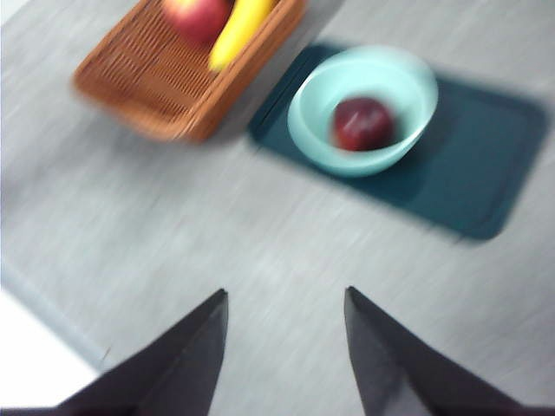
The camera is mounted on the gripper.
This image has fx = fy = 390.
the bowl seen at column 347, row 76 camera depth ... 15.2 in.
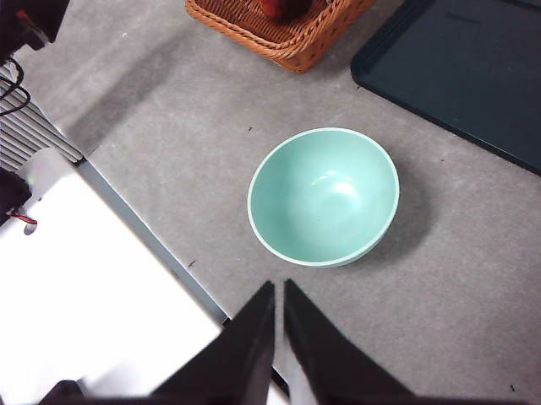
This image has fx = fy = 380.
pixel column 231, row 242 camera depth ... 14.4 in.
